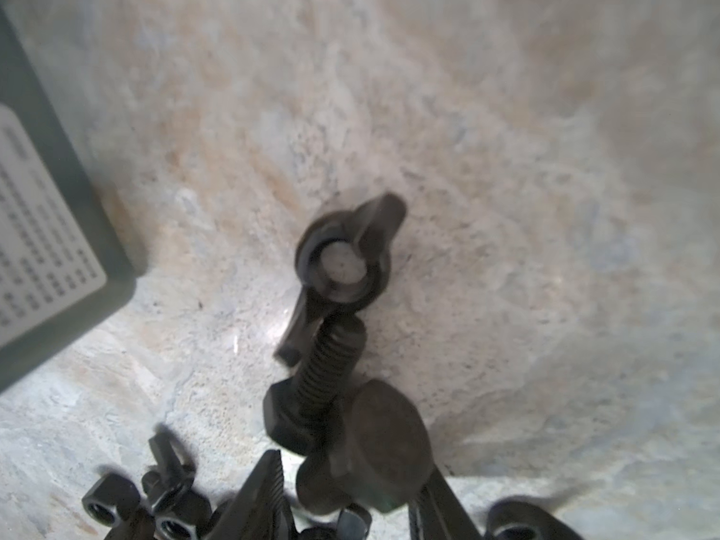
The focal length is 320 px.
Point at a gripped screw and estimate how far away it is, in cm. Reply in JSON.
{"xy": [336, 353], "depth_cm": 7.2}
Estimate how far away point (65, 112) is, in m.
0.075
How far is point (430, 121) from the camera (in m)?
0.061
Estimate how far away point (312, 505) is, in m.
0.089
